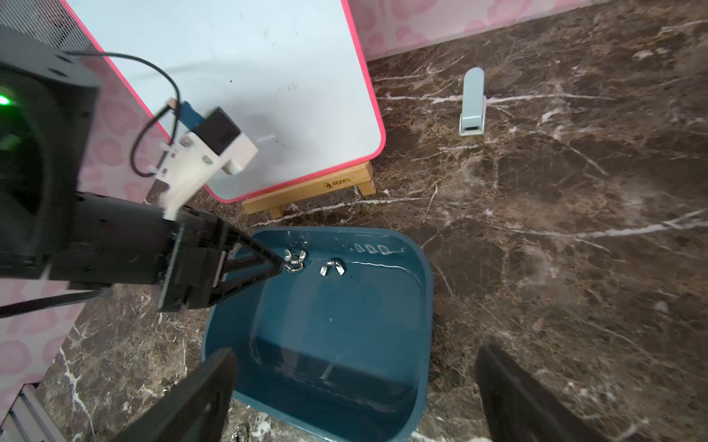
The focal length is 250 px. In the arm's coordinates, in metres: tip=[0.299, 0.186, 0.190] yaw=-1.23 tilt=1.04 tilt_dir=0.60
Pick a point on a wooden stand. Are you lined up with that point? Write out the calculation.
Wooden stand: pixel (357, 175)
Spot straight below the gripper: (427, 371)
Error right in the image: about -0.044 m
Error up in the image: about 0.190 m
Image right, in the arm's axes = (cos(yaw), sin(yaw)) = (cos(-1.23), sin(-1.23)) = (0.334, -0.942)
Image up, in the arm's axes = (-sin(yaw), cos(yaw)) = (0.942, 0.334)
Move = error right * image right + error up * image up = -0.044 * (0.334, -0.942) + 0.190 * (0.942, 0.334) = (0.164, 0.105) m
New position = tip + move = (0.299, 0.186) + (0.164, 0.105) = (0.463, 0.291) m
Length of the move = sqrt(0.164^2 + 0.105^2) = 0.195 m
Lined up (within 0.02 m)? 0.195 >= 0.02, so no
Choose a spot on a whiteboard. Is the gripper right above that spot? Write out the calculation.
Whiteboard: pixel (266, 59)
Spot straight below the gripper: (427, 371)
Error right in the image: about -0.097 m
Error up in the image: about 0.262 m
Image right, in the arm's axes = (cos(yaw), sin(yaw)) = (cos(-1.23), sin(-1.23)) = (0.334, -0.942)
Image up, in the arm's axes = (-sin(yaw), cos(yaw)) = (0.942, 0.334)
Move = error right * image right + error up * image up = -0.097 * (0.334, -0.942) + 0.262 * (0.942, 0.334) = (0.214, 0.179) m
New position = tip + move = (0.299, 0.186) + (0.214, 0.179) = (0.513, 0.365) m
Length of the move = sqrt(0.214^2 + 0.179^2) = 0.279 m
Lined up (within 0.02 m)? 0.279 >= 0.02, so no
